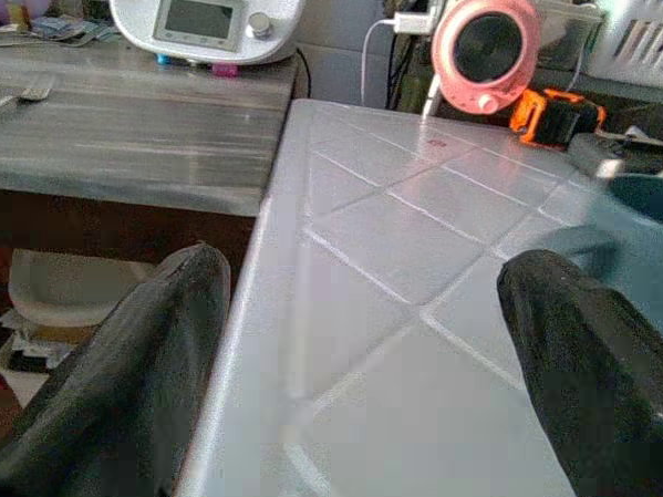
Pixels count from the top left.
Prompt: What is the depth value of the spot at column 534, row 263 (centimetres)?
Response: 9.2 cm

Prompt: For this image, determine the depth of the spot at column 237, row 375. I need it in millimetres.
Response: 181 mm

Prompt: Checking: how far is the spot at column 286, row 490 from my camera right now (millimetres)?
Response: 143 mm

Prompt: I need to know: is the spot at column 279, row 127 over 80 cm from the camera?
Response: no

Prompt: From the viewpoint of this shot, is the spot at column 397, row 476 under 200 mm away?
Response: yes

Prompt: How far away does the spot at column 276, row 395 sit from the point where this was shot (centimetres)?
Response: 17.5 cm

